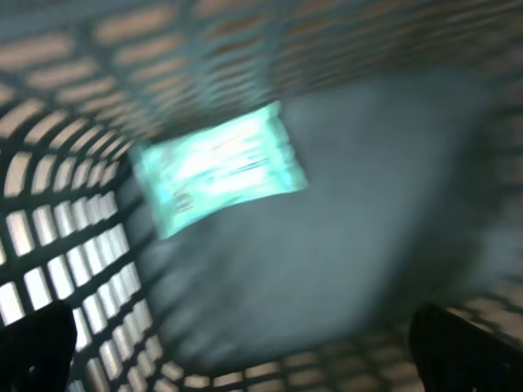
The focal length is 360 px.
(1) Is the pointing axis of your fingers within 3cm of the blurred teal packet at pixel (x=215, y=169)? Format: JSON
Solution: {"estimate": false}
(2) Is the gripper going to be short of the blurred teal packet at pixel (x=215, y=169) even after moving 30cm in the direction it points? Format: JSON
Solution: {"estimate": false}
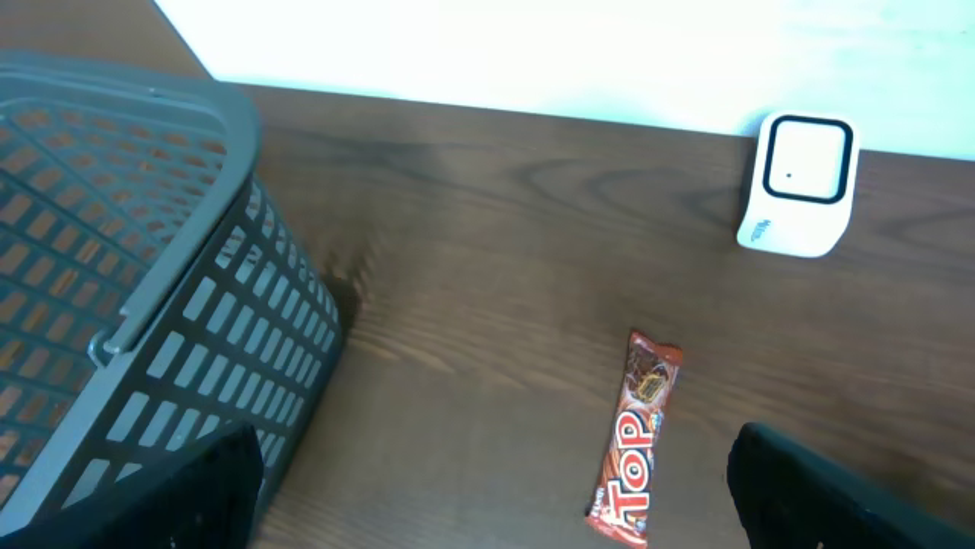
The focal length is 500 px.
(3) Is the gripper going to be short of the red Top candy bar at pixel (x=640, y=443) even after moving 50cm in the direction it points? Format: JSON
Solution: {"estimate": false}
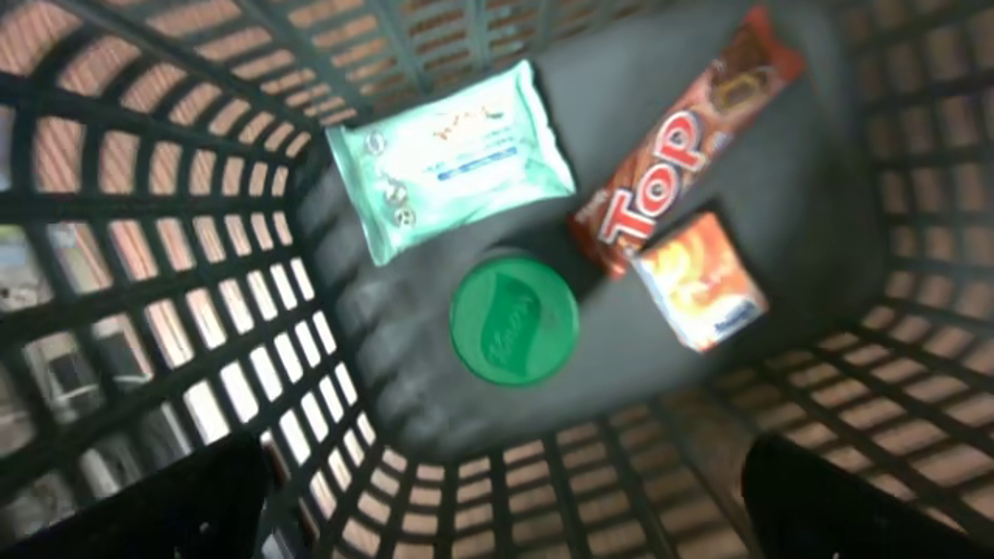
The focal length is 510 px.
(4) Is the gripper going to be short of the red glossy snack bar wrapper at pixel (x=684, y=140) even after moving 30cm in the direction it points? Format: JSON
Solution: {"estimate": false}
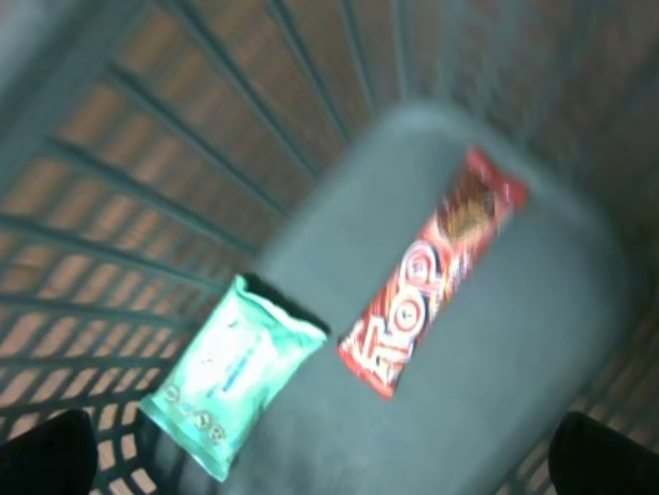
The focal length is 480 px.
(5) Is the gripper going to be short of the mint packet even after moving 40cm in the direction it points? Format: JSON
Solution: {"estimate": false}
